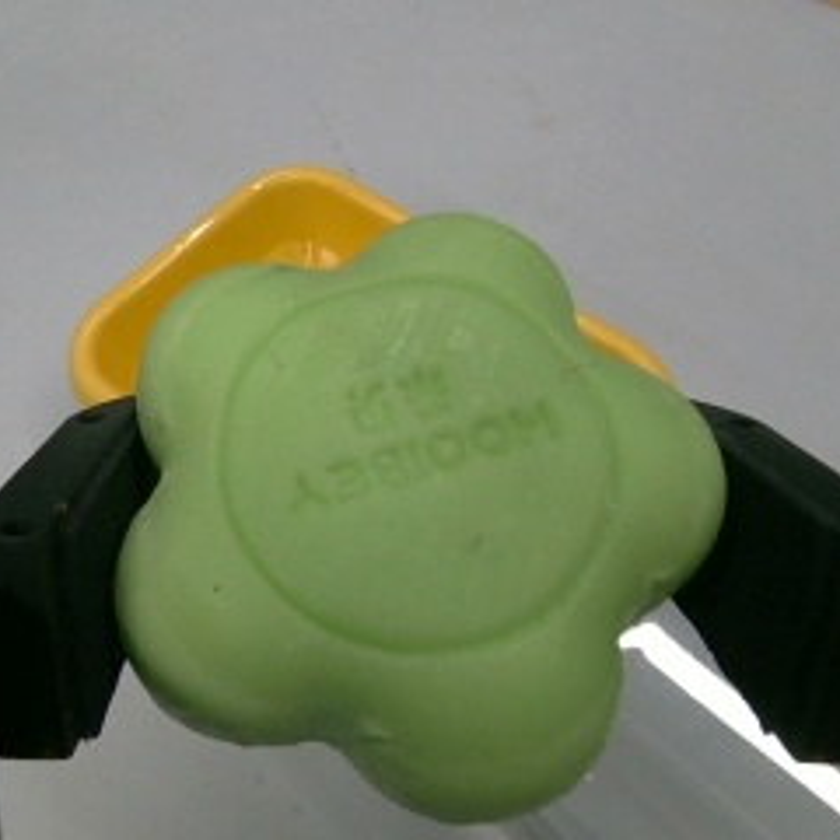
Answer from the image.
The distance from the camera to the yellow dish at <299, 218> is 0.22 meters.
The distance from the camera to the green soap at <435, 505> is 0.07 meters.
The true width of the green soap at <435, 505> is 0.05 meters.
